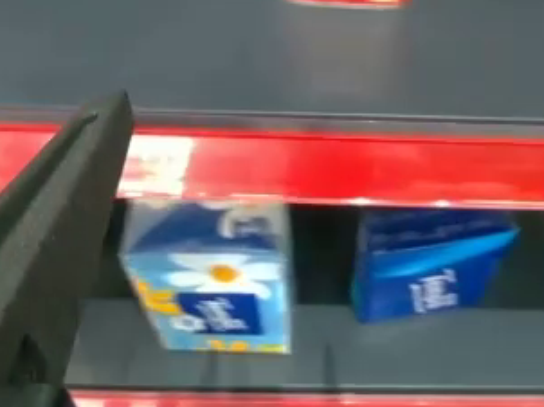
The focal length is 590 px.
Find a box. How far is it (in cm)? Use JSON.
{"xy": [206, 251], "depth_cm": 49.7}
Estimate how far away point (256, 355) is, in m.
0.639
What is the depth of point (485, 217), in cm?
57.6
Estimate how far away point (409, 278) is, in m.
0.598
